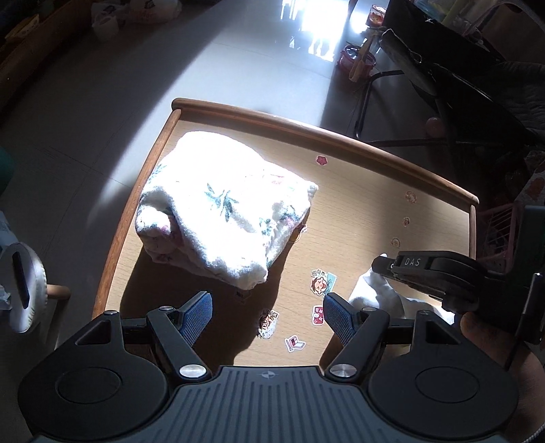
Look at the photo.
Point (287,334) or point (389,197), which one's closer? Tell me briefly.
Point (287,334) is nearer.

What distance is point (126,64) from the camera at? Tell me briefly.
The depth is 33.9 inches.

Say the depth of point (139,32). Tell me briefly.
The camera is 36.7 inches from point (139,32).

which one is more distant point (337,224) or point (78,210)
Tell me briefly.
It would be point (78,210).

